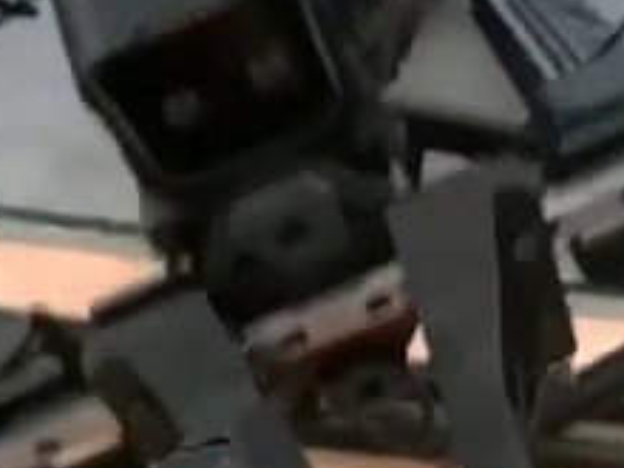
1. For this photo, is point <46, 225> or point <140, 109> closer to the camera?
Options: point <140, 109> | point <46, 225>
point <140, 109>
2. What's the length of the vector from point <140, 109> to point <588, 211>? Roughly is fine.
4in
3. What is the Euclidean distance between point <197, 114> and point <483, 140>?
Options: 27in | 49in
27in
